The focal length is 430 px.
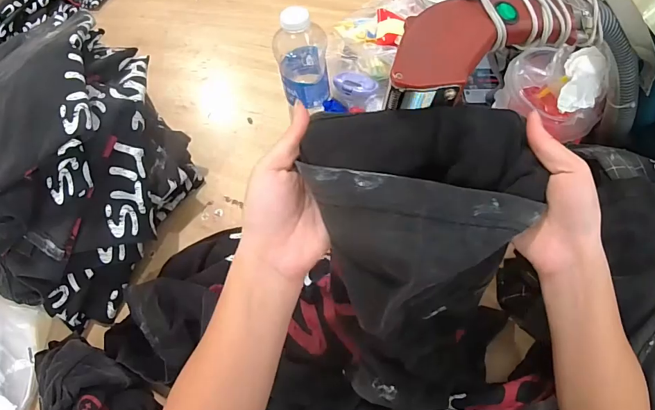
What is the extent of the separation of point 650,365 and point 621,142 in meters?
0.289

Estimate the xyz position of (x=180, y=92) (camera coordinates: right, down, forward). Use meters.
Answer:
(-0.257, -0.192, 0.697)

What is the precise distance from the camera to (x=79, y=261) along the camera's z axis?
48.3 centimetres

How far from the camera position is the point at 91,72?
473mm

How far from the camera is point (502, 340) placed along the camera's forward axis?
47.1 centimetres

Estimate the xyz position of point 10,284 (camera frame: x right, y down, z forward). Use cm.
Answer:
(-40.2, 10.7, 42.8)

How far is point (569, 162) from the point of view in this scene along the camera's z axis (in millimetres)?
268

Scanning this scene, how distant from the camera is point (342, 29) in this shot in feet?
1.876

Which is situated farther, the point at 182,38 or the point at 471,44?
the point at 182,38

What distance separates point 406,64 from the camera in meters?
0.259

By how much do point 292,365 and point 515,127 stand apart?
0.340 m

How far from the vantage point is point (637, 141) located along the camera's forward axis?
46.4 centimetres

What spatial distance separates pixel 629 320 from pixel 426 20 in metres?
0.349

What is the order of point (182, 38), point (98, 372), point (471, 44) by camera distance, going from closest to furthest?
point (471, 44), point (98, 372), point (182, 38)

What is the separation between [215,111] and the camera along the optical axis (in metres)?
0.664

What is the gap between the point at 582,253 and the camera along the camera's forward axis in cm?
26.5

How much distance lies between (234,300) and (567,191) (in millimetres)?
254

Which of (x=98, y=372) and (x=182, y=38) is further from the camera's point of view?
(x=182, y=38)

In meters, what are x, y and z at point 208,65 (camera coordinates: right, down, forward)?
(-0.214, -0.248, 0.720)

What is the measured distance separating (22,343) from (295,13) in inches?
22.97

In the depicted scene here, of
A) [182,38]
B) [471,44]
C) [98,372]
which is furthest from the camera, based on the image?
[182,38]

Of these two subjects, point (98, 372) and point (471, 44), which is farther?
point (98, 372)

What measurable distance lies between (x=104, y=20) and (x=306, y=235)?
0.883m
